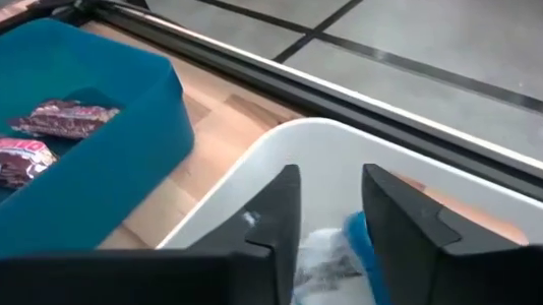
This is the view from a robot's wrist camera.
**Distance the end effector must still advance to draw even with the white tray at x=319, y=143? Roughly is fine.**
3 cm

